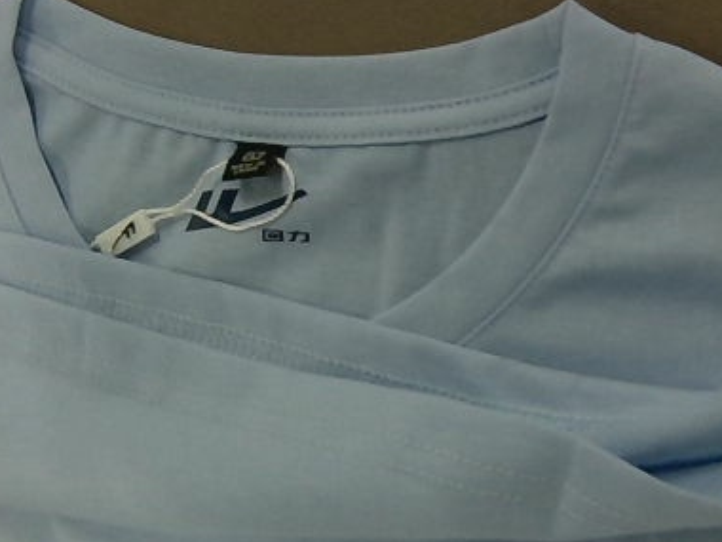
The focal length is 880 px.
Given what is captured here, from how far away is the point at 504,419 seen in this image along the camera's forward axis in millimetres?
222

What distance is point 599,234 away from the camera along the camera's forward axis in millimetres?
222

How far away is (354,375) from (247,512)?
0.172 feet

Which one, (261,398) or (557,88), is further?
(261,398)

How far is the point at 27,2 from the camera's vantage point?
264 millimetres

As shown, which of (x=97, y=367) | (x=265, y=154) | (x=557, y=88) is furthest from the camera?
(x=97, y=367)

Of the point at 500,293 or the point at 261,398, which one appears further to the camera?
the point at 261,398

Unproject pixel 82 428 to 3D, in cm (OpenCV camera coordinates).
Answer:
(-8.5, 4.8, 27.2)

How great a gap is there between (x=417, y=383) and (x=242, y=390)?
5.2 cm

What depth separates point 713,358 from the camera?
0.217 metres

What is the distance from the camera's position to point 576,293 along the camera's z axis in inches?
8.89

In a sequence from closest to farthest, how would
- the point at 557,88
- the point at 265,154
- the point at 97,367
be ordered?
the point at 557,88, the point at 265,154, the point at 97,367

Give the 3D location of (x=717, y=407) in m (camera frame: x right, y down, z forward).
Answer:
(0.084, 0.032, 0.206)

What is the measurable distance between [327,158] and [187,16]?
0.198 feet

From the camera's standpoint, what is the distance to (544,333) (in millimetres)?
230

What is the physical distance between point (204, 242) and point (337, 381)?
56mm

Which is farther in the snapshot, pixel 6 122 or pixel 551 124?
pixel 6 122

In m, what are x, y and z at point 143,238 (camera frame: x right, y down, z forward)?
(-0.064, -0.010, 0.262)

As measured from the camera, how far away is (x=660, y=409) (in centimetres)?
21.5

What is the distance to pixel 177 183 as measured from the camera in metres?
0.257

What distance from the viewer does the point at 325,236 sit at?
0.245 m

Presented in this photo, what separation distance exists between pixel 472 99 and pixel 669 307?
7.3 cm

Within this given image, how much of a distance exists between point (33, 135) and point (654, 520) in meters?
0.206
